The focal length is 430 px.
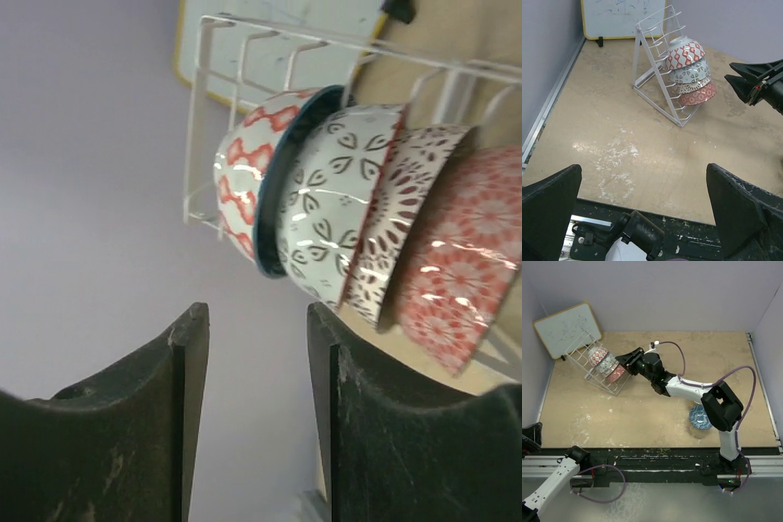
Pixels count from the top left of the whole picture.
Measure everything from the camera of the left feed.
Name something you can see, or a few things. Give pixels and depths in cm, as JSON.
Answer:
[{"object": "red-on-white bowl", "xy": [256, 174], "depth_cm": 20.9}, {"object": "dark-patterned bowl", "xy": [408, 223], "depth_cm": 17.3}, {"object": "red bowl", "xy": [482, 254], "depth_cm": 16.0}]

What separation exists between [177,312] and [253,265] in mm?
124

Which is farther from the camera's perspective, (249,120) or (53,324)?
(53,324)

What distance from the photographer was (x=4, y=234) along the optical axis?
0.52 m

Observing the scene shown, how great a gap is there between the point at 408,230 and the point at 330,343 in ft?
0.32

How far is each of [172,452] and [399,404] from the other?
47mm

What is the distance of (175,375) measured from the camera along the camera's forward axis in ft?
0.29

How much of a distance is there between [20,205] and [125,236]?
130 mm

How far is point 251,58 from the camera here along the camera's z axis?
0.50 metres

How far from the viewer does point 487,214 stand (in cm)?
16.2

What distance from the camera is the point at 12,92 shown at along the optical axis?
510mm

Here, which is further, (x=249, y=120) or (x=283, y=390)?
(x=283, y=390)

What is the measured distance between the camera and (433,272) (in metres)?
0.17

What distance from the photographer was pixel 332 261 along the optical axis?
19.6 cm

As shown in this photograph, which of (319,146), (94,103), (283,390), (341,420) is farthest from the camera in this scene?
(283,390)

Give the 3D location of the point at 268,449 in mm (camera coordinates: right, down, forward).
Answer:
(10, 280, 629)

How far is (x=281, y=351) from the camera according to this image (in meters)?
0.62

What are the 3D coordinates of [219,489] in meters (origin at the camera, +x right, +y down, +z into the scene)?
(-0.061, 0.334, 0.615)
